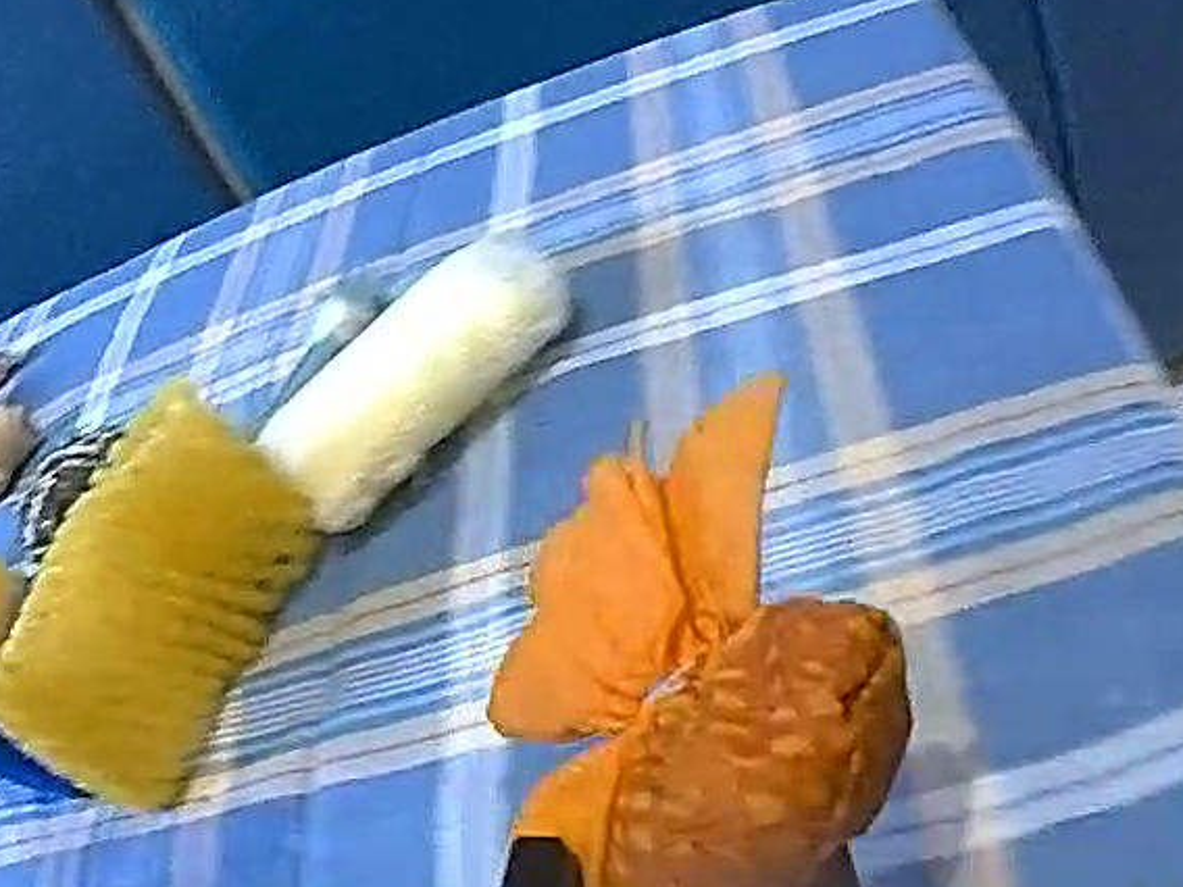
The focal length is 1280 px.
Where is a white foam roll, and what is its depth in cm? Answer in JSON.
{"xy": [452, 340], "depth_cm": 30.6}
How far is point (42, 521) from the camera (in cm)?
28.7
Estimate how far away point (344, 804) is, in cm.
24.7
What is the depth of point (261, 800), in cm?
25.5
